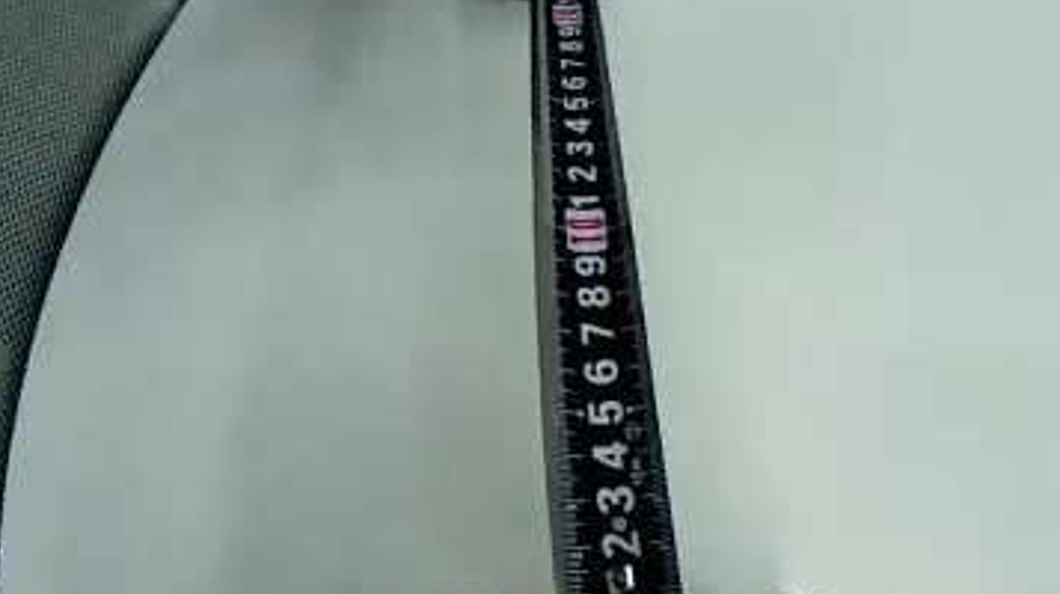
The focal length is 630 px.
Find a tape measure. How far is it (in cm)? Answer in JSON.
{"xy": [616, 550], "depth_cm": 12.3}
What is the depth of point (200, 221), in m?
0.19
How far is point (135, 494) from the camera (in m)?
0.14
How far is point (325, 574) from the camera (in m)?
0.14
